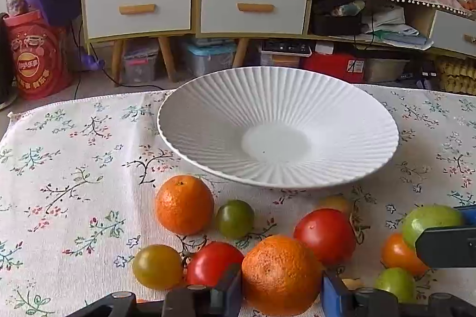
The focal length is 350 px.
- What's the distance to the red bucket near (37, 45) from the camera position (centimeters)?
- Around 90cm
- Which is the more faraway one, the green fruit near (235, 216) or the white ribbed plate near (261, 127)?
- The white ribbed plate
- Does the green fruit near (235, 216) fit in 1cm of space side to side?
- No
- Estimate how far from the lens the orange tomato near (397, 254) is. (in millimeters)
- Around 210mm
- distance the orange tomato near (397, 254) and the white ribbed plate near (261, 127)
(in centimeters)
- Around 19cm
